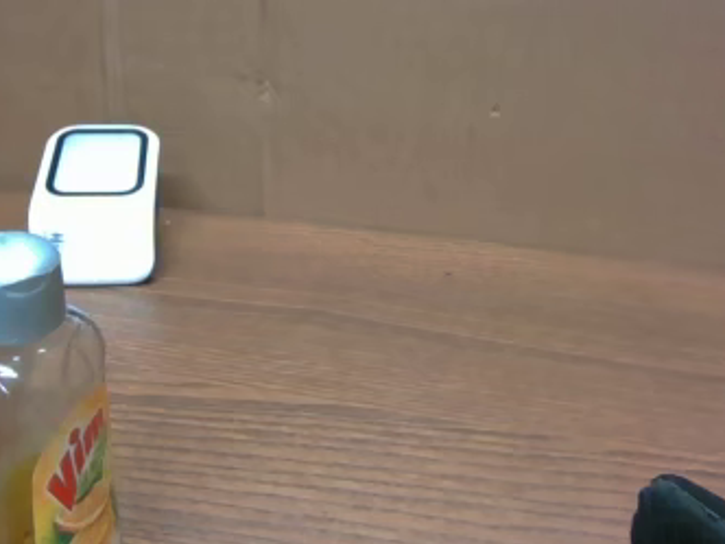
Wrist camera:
Question: Which has more distance from the camera: the spot at pixel (x=258, y=204) or the spot at pixel (x=151, y=527)?
Answer: The spot at pixel (x=258, y=204).

Question: Give me the depth of the spot at pixel (x=365, y=1). Round it.
Answer: 0.56 m.

Question: Tell me how far into the scene the spot at pixel (x=158, y=407) sits, measured from the camera. Round it.
Answer: 0.40 m.

Question: How far away does the spot at pixel (x=636, y=188) sit from the point where this was shot? Round it.
Answer: 0.60 m.

Question: Depth ordering question: the spot at pixel (x=53, y=193) in front of the spot at pixel (x=68, y=322) relative to the camera?
Answer: No.

Question: Based on this photo, what's the distance between the spot at pixel (x=636, y=188) and the spot at pixel (x=158, y=407)? Round it.
Answer: 0.42 m.

